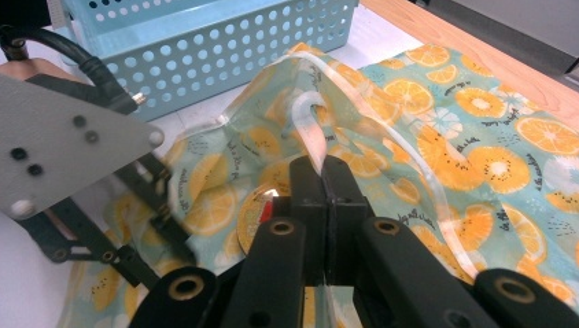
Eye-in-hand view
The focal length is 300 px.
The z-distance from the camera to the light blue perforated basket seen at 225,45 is 10.8 inches.
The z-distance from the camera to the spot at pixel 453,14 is 61.9 inches.
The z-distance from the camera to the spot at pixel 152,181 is 7.3 inches.
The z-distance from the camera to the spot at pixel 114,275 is 8.1 inches.
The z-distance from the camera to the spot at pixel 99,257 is 6.5 inches.
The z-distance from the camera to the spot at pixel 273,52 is 12.2 inches.
